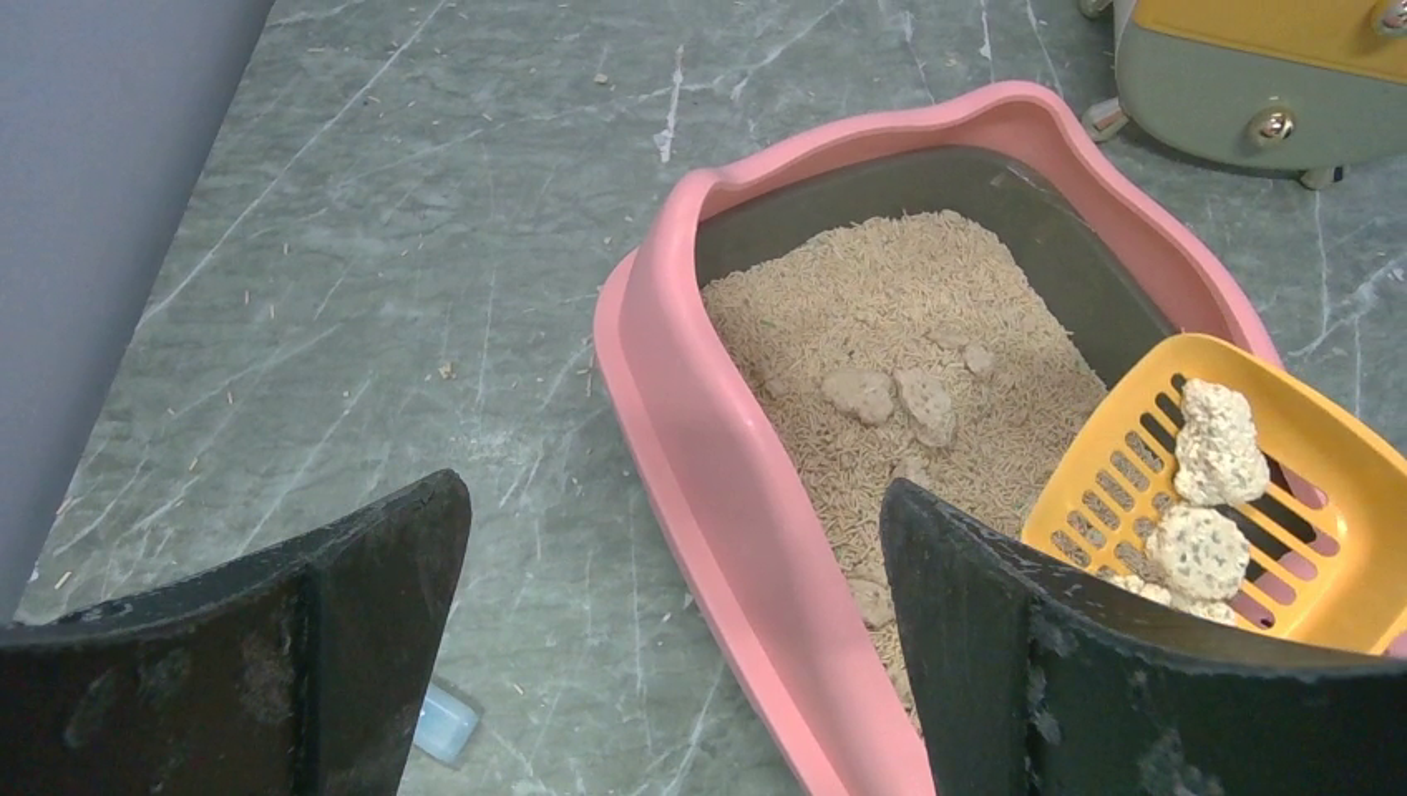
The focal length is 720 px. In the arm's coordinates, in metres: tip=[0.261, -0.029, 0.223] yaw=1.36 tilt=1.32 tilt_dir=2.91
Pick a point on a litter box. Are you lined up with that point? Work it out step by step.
Litter box: pixel (989, 156)
Where the gripper would land if it went straight down: (648, 623)
Gap right in the picture ≈ 0.173 m
Gap up in the picture ≈ 0.238 m
Picture right, in the arm's axes = (cos(yaw), sin(yaw)) = (cos(1.36), sin(1.36)) = (0.209, 0.978)
Picture up, in the arm's axes = (-sin(yaw), cos(yaw)) = (-0.978, 0.209)
Move = gap right · picture right + gap up · picture up = 0.173 · (0.209, 0.978) + 0.238 · (-0.978, 0.209) = (-0.197, 0.219) m
Target = tip + move = (0.261, -0.029) + (-0.197, 0.219) = (0.064, 0.190) m
Distance to move = √((-0.197)² + 0.219²) = 0.295 m
Lined up (within 0.02 m)? 0.295 ≥ 0.02, so no
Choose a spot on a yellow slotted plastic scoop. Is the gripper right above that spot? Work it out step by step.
Yellow slotted plastic scoop: pixel (1321, 596)
Where the gripper would land if it went straight down: (648, 623)
Gap right in the picture ≈ 0.227 m
Gap up in the picture ≈ -0.004 m
Picture right, in the arm's axes = (cos(yaw), sin(yaw)) = (cos(1.36), sin(1.36)) = (0.209, 0.978)
Picture up, in the arm's axes = (-sin(yaw), cos(yaw)) = (-0.978, 0.209)
Move = gap right · picture right + gap up · picture up = 0.227 · (0.209, 0.978) + (-0.004) · (-0.978, 0.209) = (0.051, 0.221) m
Target = tip + move = (0.261, -0.029) + (0.051, 0.221) = (0.312, 0.192) m
Distance to move = √(0.051² + 0.221²) = 0.227 m
Lined up (within 0.02 m)? 0.227 ≥ 0.02, so no
